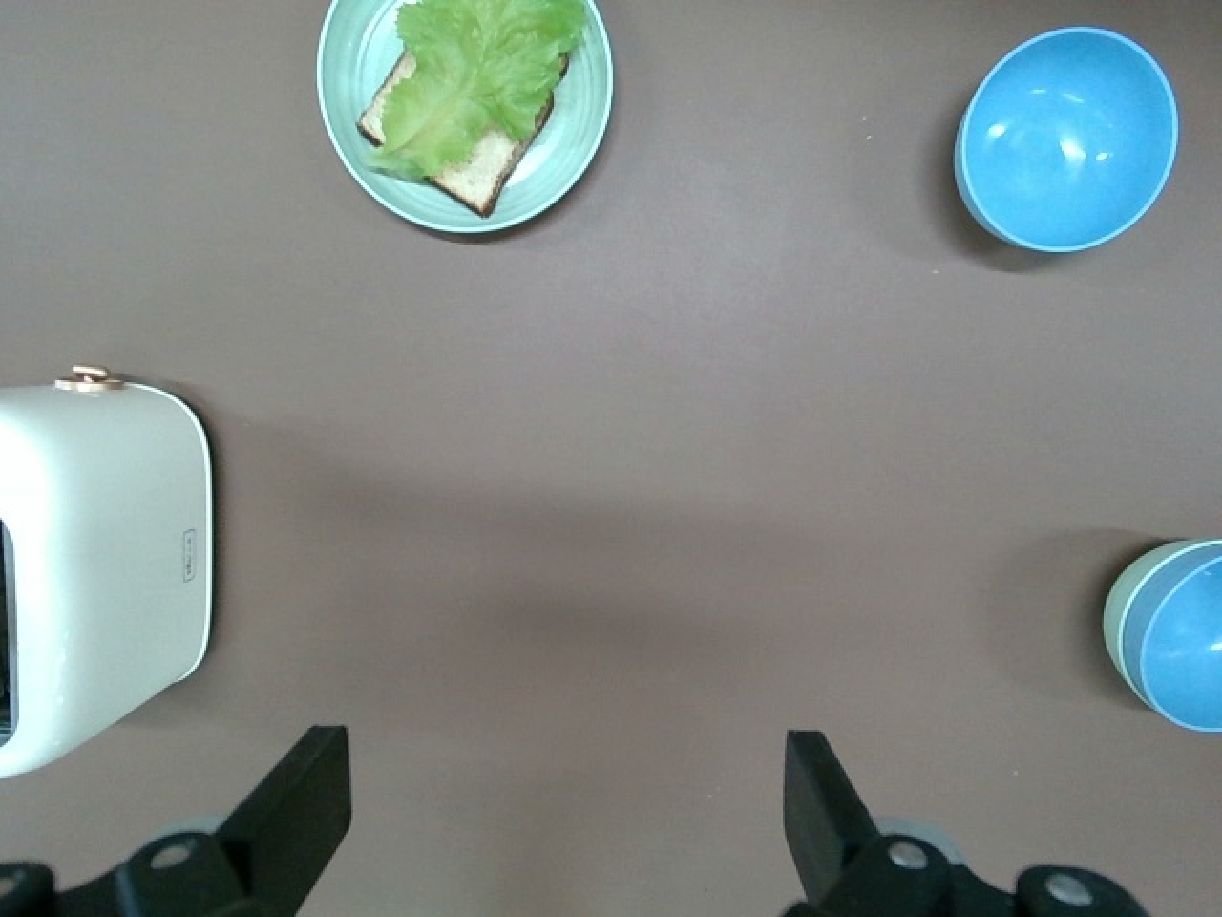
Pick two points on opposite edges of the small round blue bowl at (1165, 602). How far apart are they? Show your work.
Real span ≈ 11.8 cm
Opposite edges: (1162, 547), (1162, 713)
Span in the image = 713 − 547 = 166 px
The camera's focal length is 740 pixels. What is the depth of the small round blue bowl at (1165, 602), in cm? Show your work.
Distance = focal length × real span / span in the image = 740 × 11.8 / 166 = 52.6 cm
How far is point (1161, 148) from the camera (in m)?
0.479
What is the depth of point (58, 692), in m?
0.428
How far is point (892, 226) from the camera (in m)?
0.523
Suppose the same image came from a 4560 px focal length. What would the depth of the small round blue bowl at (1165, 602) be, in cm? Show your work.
Distance = focal length × real span / span in the image = 4560 × 11.8 / 166 = 324.1 cm
